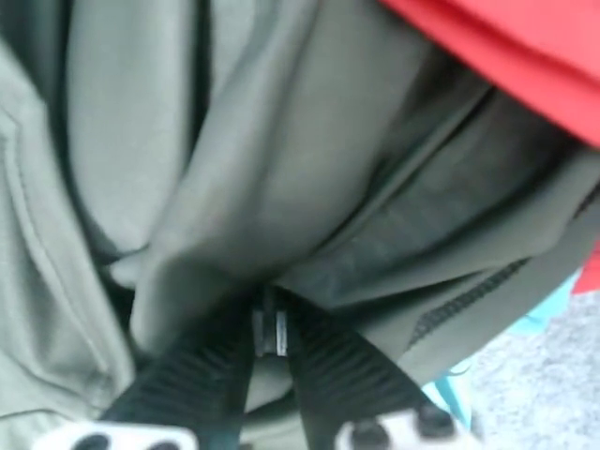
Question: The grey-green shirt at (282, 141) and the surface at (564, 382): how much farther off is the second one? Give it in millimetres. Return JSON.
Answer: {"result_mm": 54}

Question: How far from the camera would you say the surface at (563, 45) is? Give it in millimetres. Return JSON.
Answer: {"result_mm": 67}

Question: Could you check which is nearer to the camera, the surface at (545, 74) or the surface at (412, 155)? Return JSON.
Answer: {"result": "surface at (545, 74)"}

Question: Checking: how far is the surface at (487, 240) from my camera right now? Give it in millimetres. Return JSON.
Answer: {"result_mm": 132}

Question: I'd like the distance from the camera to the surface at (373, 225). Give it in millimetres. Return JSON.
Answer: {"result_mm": 147}

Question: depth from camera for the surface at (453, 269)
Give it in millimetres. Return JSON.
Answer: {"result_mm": 137}

